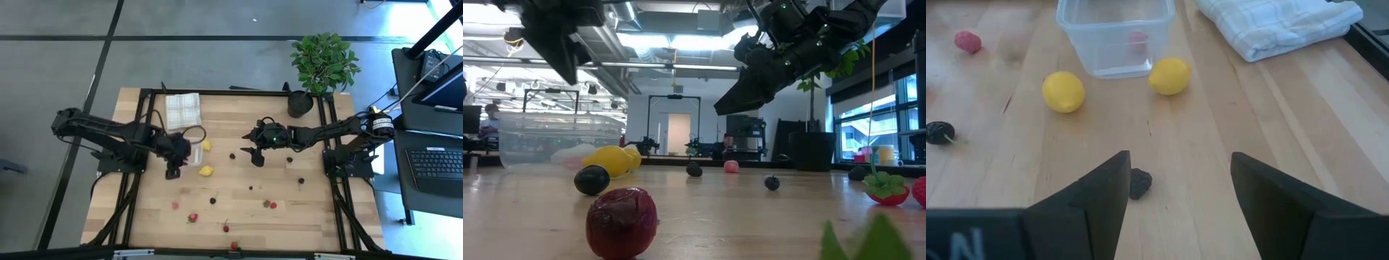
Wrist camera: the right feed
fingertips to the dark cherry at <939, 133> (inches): 10
